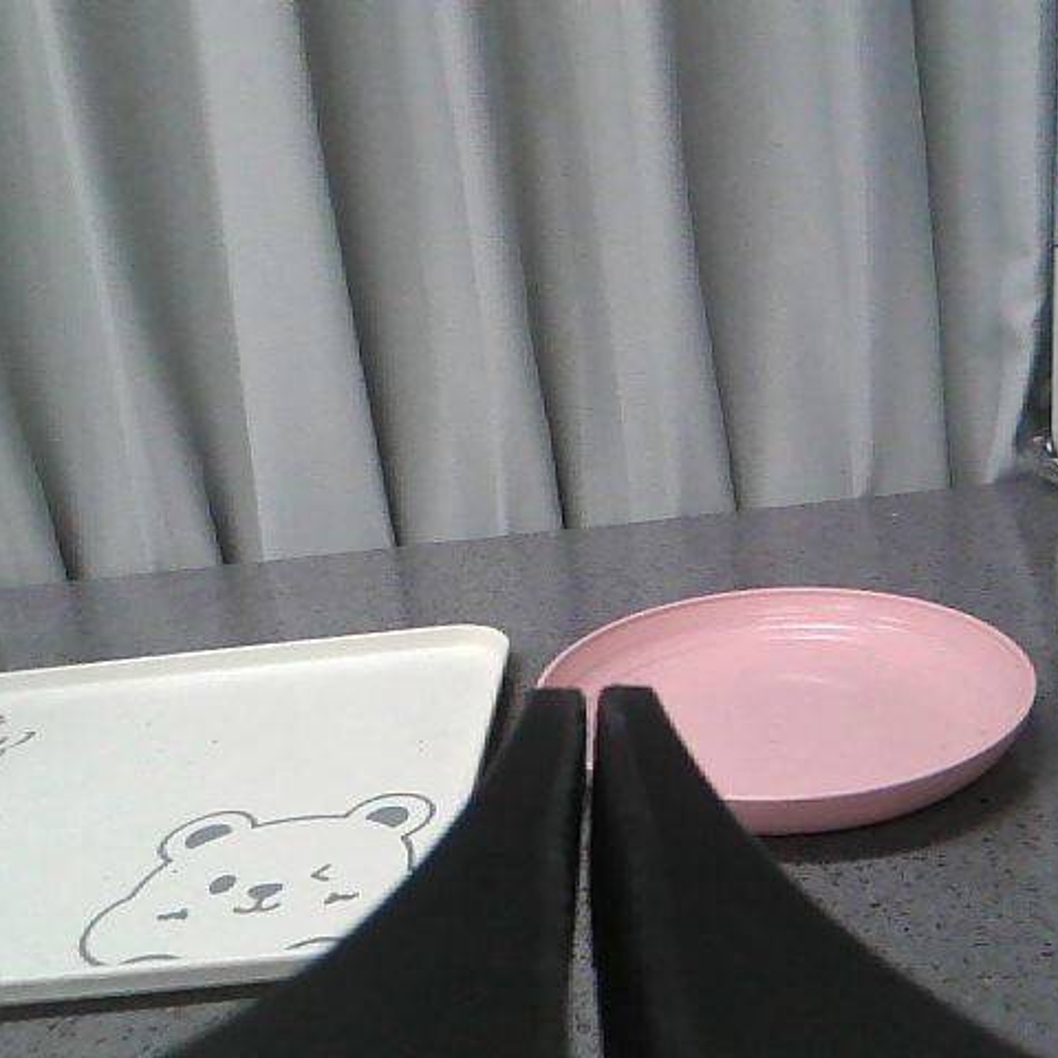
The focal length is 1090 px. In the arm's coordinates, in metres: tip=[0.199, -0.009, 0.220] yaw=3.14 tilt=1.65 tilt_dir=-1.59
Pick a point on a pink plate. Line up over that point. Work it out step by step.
Pink plate: pixel (792, 702)
Where the gripper would land: below the image
Error right in the image ≈ 0.070 m
Error up in the image ≈ 0.320 m
Image right, in the arm's axes = (cos(yaw), sin(yaw)) = (cos(3.14), sin(3.14)) = (-1.000, 0.002)
Image up, in the arm's axes = (-sin(yaw), cos(yaw)) = (-0.002, -1.000)
Move = error right · image right + error up · image up = 0.070 · (-1.000, 0.002) + 0.320 · (-0.002, -1.000) = (-0.071, -0.320) m
New position = tip + move = (0.199, -0.009) + (-0.071, -0.320) = (0.128, -0.329) m
Distance to move = √((-0.071)² + (-0.320)²) = 0.328 m
Lined up before moving (within 0.02 m)? 0.328 ≥ 0.02, so no
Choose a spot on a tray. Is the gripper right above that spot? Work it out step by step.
Tray: pixel (199, 772)
Where the gripper would land: below the image
Error right in the image ≈ -0.190 m
Error up in the image ≈ 0.323 m
Image right, in the arm's axes = (cos(yaw), sin(yaw)) = (cos(3.14), sin(3.14)) = (-1.000, 0.002)
Image up, in the arm's axes = (-sin(yaw), cos(yaw)) = (-0.002, -1.000)
Move = error right · image right + error up · image up = -0.190 · (-1.000, 0.002) + 0.323 · (-0.002, -1.000) = (0.189, -0.323) m
New position = tip + move = (0.199, -0.009) + (0.189, -0.323) = (0.388, -0.332) m
Distance to move = √(0.189² + (-0.323)²) = 0.374 m
Lined up (within 0.02 m)? 0.374 ≥ 0.02, so no
